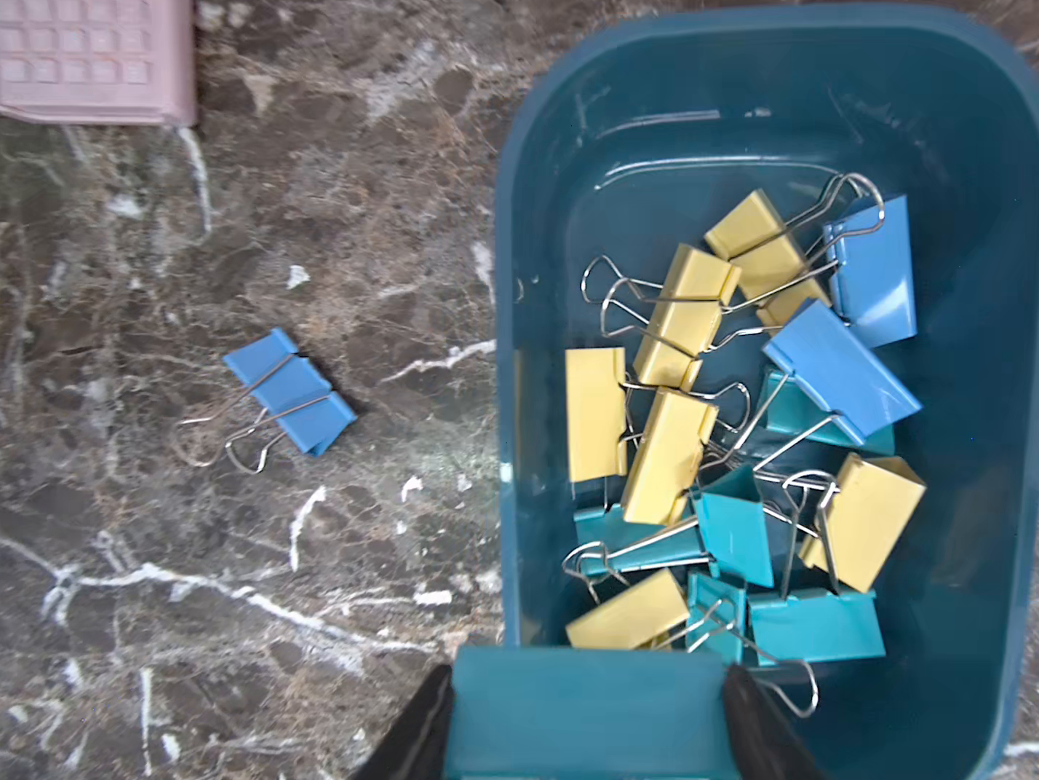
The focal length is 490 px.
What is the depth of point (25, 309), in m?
0.225
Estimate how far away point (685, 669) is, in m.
0.088
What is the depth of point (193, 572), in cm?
23.6
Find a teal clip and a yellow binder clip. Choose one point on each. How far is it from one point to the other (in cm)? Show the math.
Teal clip: at (816, 625), depth ~ 20.3 cm
Yellow binder clip: at (680, 416), depth ~ 19.2 cm
Gap in the image plane ~ 10.0 cm
Depth gap = 20.3 - 19.2 = 1.1 cm
Distance = sqrt(gap in the image plane**2 + depth gap**2) = sqrt(10.0**2 + 1.1**2) = 10.1 cm
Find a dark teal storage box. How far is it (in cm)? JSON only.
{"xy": [695, 109], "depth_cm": 17.3}
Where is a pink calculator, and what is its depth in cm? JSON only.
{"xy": [89, 42], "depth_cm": 19.5}
